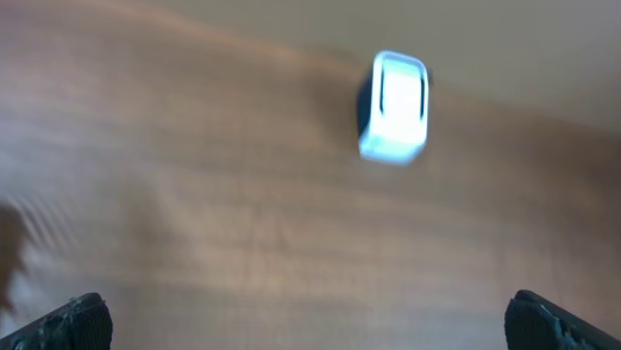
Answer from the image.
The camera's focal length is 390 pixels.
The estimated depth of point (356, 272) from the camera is 19 inches.
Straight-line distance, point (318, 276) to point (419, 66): 13 inches.
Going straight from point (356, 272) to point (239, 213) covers 6 inches.
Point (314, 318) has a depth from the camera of 17 inches.
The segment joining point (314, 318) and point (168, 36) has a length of 17 inches.
